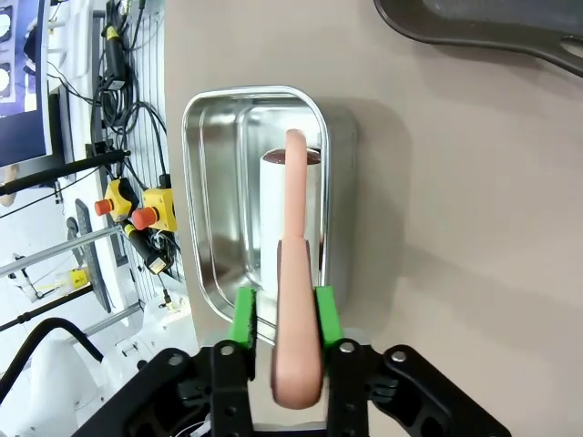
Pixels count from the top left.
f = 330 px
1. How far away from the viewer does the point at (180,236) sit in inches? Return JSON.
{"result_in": 15.4}
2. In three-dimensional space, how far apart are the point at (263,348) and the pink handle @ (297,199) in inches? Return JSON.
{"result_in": 9.4}
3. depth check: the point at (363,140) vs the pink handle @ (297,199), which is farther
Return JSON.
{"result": "point at (363,140)"}
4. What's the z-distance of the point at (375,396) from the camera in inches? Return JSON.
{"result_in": 3.9}
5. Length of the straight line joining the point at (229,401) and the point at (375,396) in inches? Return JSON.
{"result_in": 2.0}
